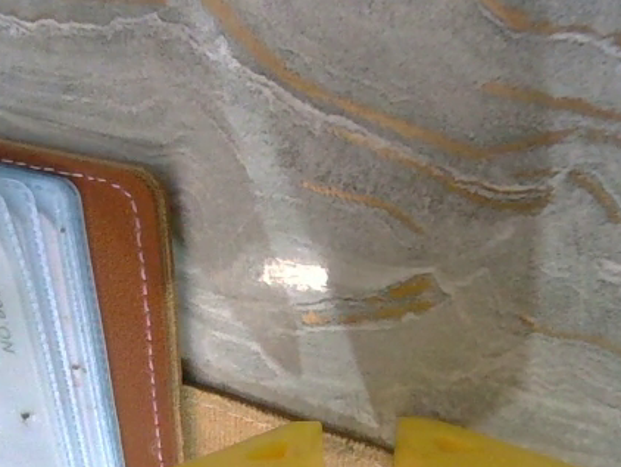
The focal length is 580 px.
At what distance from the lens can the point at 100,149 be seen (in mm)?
96

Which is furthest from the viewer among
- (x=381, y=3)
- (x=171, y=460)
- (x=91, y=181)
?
(x=171, y=460)

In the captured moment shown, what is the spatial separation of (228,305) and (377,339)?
0.026 meters

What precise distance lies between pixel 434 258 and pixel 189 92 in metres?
0.043

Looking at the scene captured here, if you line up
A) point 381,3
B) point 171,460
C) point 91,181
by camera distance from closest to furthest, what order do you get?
1. point 381,3
2. point 91,181
3. point 171,460

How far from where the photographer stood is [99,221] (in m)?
0.092

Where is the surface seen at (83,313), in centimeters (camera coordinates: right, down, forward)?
(-3.8, 1.3, 10.0)

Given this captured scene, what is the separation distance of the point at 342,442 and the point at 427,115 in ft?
0.190

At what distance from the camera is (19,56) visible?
0.311 feet

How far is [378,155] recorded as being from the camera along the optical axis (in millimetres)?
76

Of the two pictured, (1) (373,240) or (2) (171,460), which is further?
(2) (171,460)

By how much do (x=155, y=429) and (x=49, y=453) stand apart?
0.025 metres

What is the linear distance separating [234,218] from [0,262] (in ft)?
0.132

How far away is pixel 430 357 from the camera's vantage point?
0.279 ft

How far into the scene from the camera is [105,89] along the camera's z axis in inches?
3.56

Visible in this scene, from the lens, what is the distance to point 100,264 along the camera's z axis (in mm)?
96

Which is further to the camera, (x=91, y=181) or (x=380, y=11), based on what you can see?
(x=91, y=181)

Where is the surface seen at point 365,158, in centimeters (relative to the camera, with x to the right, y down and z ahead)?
(0.8, -1.0, 7.7)

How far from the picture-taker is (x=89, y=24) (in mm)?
87

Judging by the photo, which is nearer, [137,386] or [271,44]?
[271,44]

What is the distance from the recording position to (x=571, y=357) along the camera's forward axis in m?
0.076

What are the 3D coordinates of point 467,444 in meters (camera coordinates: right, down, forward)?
(0.022, 0.029, 0.078)

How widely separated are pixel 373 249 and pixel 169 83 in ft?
0.125
